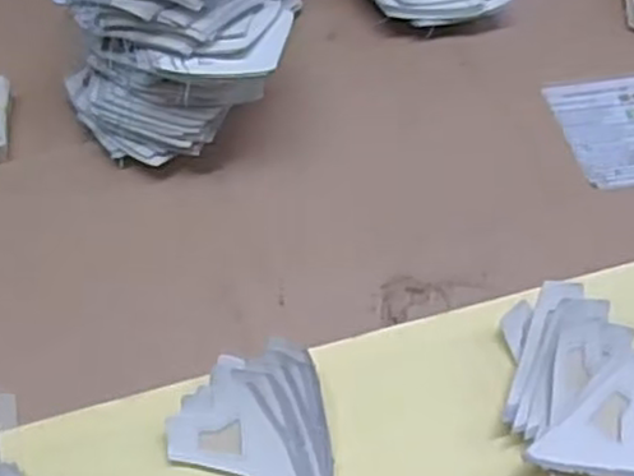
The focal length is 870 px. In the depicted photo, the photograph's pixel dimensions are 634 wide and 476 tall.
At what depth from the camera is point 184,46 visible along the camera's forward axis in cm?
48.5

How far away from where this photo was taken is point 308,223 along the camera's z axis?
53.7 centimetres

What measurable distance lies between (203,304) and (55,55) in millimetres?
225

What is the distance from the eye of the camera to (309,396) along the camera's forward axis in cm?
45.3

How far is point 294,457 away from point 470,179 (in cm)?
21.9

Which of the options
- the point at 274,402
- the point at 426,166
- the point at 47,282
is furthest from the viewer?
the point at 426,166

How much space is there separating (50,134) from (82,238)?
8.3 centimetres

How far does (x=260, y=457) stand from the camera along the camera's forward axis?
444 mm

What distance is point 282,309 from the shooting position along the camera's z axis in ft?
1.647

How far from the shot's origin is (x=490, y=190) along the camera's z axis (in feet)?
1.841

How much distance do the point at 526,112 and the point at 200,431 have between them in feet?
1.018

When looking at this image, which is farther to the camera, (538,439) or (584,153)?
(584,153)

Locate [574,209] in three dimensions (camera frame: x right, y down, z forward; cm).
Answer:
(15.7, -1.8, 55.7)

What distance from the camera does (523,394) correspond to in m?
0.468

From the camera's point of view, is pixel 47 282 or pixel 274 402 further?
pixel 47 282

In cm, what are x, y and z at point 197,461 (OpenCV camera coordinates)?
(-6.2, 11.2, 44.6)

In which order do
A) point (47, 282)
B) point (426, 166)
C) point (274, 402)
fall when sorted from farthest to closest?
1. point (426, 166)
2. point (47, 282)
3. point (274, 402)

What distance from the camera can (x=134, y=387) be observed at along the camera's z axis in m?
0.476

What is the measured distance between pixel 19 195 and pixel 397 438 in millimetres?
271

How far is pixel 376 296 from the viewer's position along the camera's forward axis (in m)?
0.512

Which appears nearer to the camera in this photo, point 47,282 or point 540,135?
point 47,282

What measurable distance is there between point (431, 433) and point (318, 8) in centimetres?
32.6

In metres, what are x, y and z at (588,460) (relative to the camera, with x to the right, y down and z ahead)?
(0.133, 0.109, 0.461)
